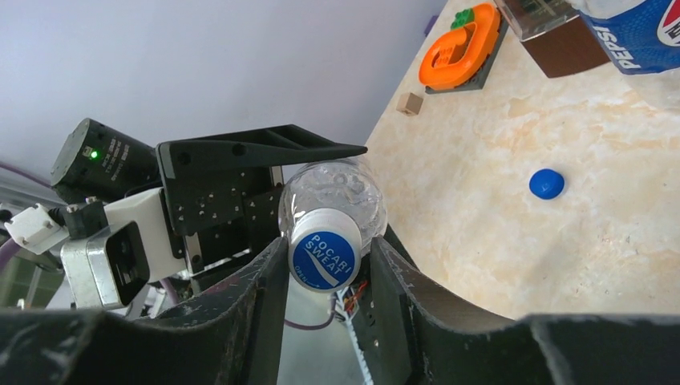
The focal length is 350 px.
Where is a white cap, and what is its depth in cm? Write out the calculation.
Position in the image: (324, 250)
Edge pixels: (325, 208), (325, 292)
Size in the image = 292 - 208 = 84 px
Actual size ≈ 3.4 cm
Distance from the camera = focal length · actual size / size in the image = 350 · 3.4 / 84 = 14.2 cm
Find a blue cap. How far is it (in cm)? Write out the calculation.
Position in the image: (546, 184)
Edge pixels: (535, 173), (557, 195)
Size in the image = √((557 - 535)² + (195 - 173)²) = 31 px
Actual size ≈ 3.0 cm
Distance from the camera = focal length · actual size / size in the image = 350 · 3.0 / 31 = 33.9 cm
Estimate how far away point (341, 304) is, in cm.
60.7
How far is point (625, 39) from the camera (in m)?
0.222
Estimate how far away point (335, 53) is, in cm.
71.3
